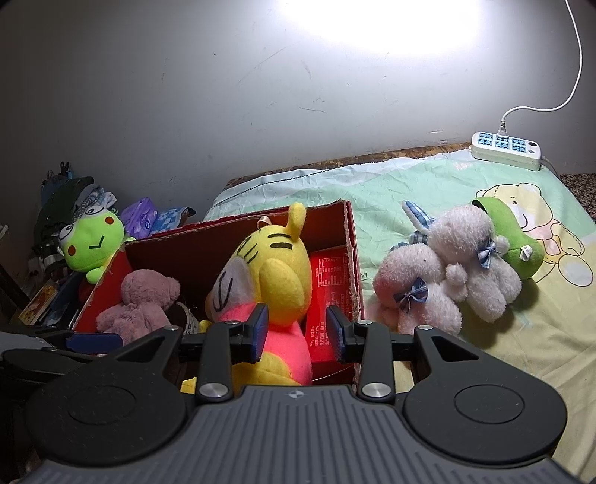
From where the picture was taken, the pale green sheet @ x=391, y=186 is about 50.1 cm away.
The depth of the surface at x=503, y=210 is 27.6 cm.
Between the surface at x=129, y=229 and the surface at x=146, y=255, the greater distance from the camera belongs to the surface at x=129, y=229.
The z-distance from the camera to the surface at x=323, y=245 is 29.5 cm.
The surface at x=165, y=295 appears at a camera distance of 29.3 cm.
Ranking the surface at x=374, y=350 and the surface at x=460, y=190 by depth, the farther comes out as the surface at x=460, y=190.
